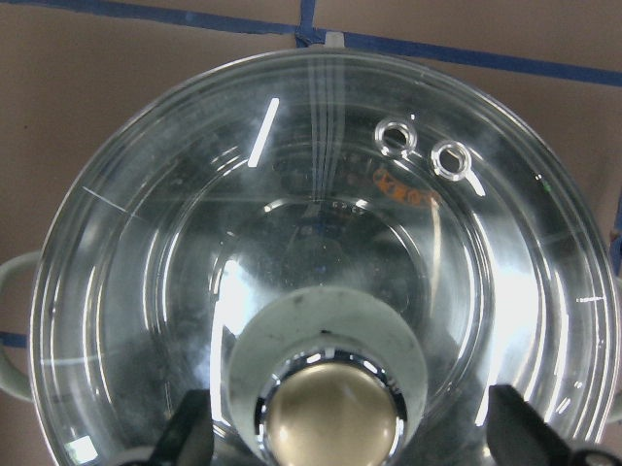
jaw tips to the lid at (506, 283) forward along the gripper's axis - 75 millimeters
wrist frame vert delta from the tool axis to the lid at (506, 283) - Up 23 millimeters
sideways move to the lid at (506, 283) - Right 87 millimeters
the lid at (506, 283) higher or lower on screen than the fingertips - Higher
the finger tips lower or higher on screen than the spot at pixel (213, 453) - Higher
